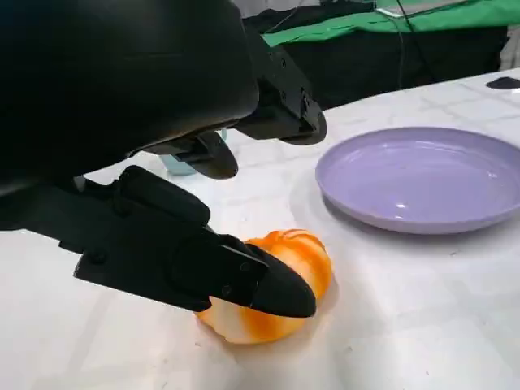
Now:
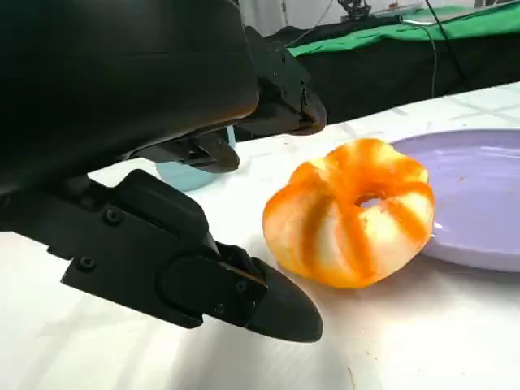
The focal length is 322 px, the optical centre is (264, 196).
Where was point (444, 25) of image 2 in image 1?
[410, 19]
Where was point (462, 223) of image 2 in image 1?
[397, 202]
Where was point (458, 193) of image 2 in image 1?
[399, 179]
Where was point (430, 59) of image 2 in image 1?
[397, 51]
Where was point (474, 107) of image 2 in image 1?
[428, 102]
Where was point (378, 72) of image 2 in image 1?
[351, 61]
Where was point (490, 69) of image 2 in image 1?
[450, 60]
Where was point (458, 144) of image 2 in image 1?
[405, 139]
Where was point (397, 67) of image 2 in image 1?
[368, 57]
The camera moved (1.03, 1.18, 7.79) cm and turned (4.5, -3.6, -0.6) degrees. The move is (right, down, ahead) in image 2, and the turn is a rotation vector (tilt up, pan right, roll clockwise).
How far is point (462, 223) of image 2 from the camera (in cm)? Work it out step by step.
In image 1: (397, 202)
Lens distortion: small
With the camera's turn undone = (397, 202) rotated by (-4.5, 3.6, 0.6) degrees = (422, 229)
Disparity in x = 422 − 462 = -40 px
Pixels from centre = 422 − 264 = 158 px
Depth = (focal length × move right − pixels from centre × move ahead) / disparity = (322 × 1.03 − 158 × 7.79) / (-40) = (331.66 − 1230.82) / (-40) = -899.16 / (-40) = 22.5 cm
